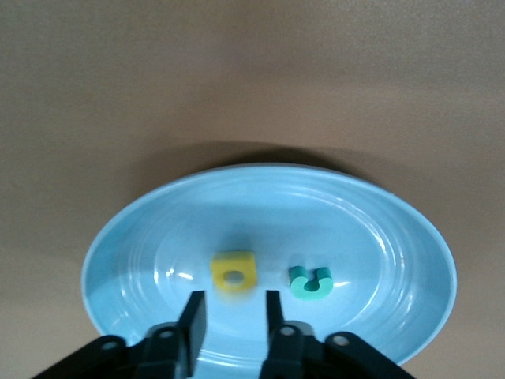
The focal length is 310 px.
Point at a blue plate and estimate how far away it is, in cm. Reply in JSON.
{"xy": [309, 217], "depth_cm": 15.2}
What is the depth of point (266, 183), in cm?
13.8
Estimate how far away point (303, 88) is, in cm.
12.2
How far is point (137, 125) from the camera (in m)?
0.132
